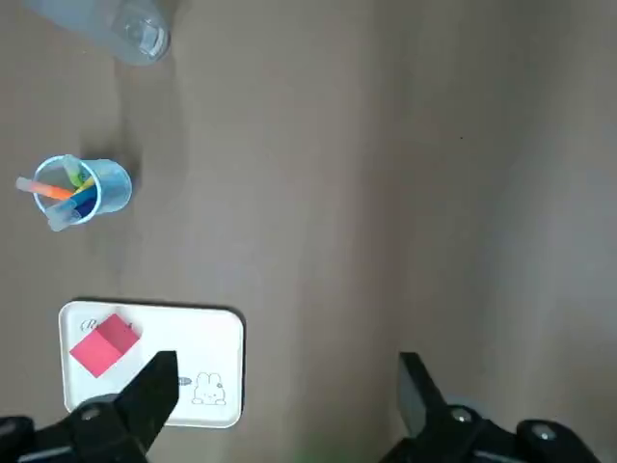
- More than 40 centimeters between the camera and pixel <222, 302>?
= Yes.
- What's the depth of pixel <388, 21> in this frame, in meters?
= 0.535
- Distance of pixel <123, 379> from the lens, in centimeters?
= 64.0
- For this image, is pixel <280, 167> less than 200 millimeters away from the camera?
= No.
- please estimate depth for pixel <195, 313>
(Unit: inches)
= 24.3
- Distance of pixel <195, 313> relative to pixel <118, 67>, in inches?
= 15.6
